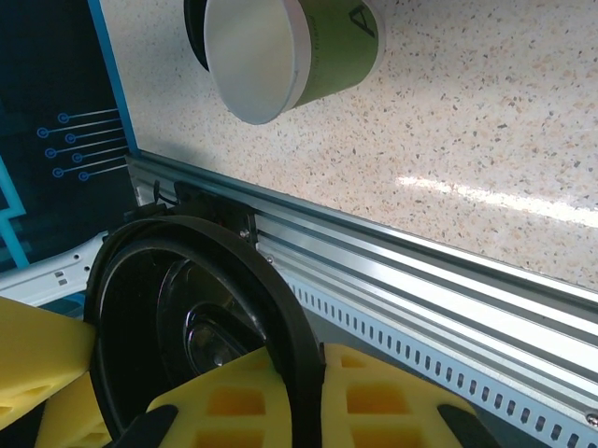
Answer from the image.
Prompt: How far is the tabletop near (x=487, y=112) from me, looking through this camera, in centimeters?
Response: about 24.0 cm

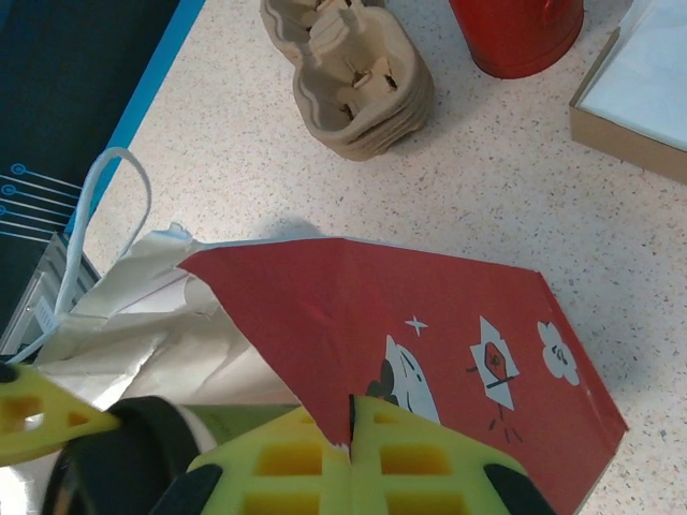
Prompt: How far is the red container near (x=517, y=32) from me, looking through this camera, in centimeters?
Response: about 30.5 cm

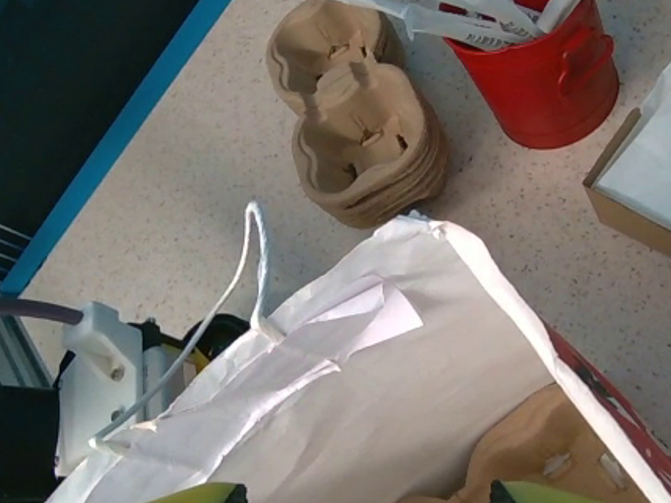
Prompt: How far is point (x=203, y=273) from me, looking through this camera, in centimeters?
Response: about 61.6 cm

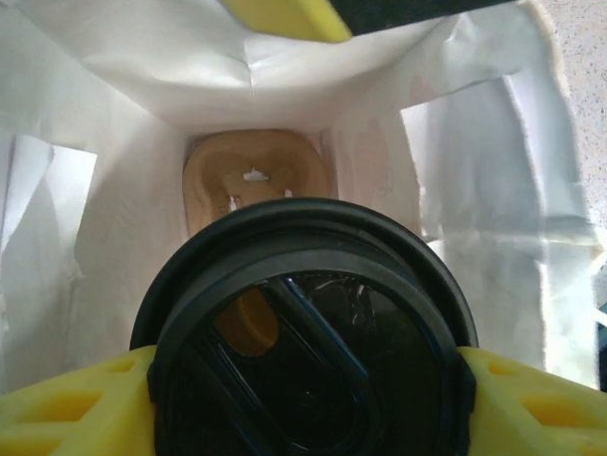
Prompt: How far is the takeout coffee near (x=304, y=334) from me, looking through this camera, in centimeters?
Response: about 7.8 cm

